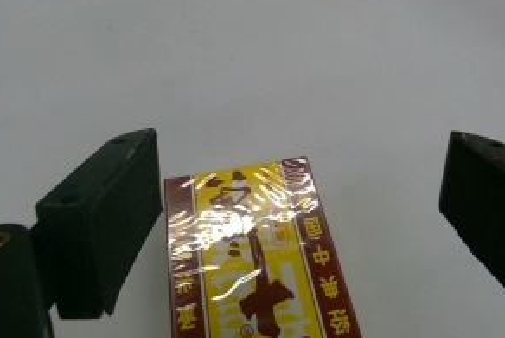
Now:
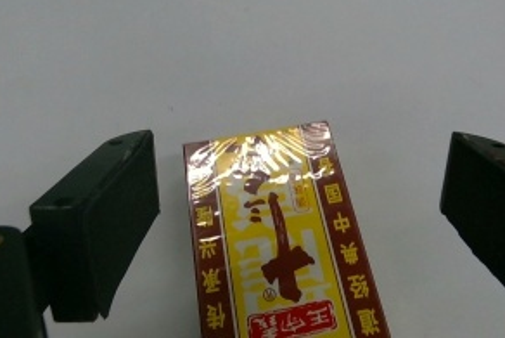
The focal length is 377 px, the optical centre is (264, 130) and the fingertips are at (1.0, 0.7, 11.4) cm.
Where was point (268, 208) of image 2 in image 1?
[247, 242]
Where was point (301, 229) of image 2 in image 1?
[281, 263]
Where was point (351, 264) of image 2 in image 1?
[332, 298]
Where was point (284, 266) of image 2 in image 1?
[262, 300]
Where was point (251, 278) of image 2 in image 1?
[228, 314]
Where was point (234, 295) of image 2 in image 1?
[210, 332]
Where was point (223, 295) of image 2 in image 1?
[199, 332]
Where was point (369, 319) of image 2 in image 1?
out of view
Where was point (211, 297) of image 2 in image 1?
[187, 334]
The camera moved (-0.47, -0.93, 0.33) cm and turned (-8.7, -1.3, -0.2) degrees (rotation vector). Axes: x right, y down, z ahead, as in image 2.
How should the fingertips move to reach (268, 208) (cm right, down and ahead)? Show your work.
Same point in image 1: (247, 242)
Lens distortion: small
With the camera's turn undone = (247, 242) rotated by (8.7, 1.3, 0.2) degrees = (256, 182)
Shift in y = 182 − 208 = -26 px
Pixels from centre = 182 − 130 = 52 px
Depth = (focal length × move down − pixels from centre × move ahead) / shift = (377 × (-0.93) − 52 × 0.33) / (-26) = (-350.61 − 17.16) / (-26) = -367.77 / (-26) = 14.1 cm
Right of the camera = (x − centre x) × depth / focal length = (268 − 264) × 14.1 / 377 = 0.1 cm
Down from the camera = (y − centre y) × depth / focal length = (208 − 130) × 14.1 / 377 = 2.9 cm
From the fingertips = (right, down, depth) − fingertips = (0.1, 2.9, 14.1) − (1.0, 0.7, 11.4) = (-0.9, 2.2, 2.7) cm
Would the fingertips close on that exact spot? no
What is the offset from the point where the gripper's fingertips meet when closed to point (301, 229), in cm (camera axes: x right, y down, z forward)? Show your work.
Same point in image 1: (281, 263)
Lens distortion: small
With the camera's turn undone = (281, 263) rotated by (8.7, 1.3, 0.2) degrees = (288, 202)
Shift in y = 202 − 229 = -27 px
Pixels from centre = 202 − 130 = 72 px
Depth = (focal length × move down − pixels from centre × move ahead) / shift = (377 × (-0.93) − 72 × 0.33) / (-27) = (-350.61 − 23.76) / (-27) = -374.37 / (-27) = 13.9 cm
Right of the camera = (x − centre x) × depth / focal length = (301 − 264) × 13.9 / 377 = 1.4 cm
Down from the camera = (y − centre y) × depth / focal length = (229 − 130) × 13.9 / 377 = 3.7 cm
From the fingertips = (right, down, depth) − fingertips = (1.4, 3.7, 13.9) − (1.0, 0.7, 11.4) = (0.4, 3.0, 2.5) cm
Would the fingertips close on that exact spot? no
